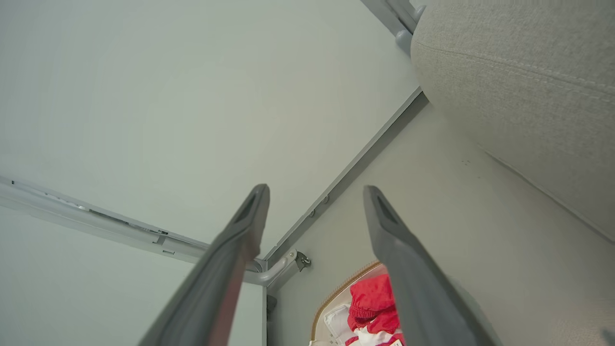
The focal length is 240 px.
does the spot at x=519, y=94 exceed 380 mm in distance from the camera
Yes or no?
No.
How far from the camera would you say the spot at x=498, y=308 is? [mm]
385
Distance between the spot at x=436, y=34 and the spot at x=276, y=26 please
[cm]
39.3
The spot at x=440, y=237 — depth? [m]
0.521
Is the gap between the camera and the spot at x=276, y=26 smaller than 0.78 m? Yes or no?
Yes.
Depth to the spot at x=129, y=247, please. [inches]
27.8
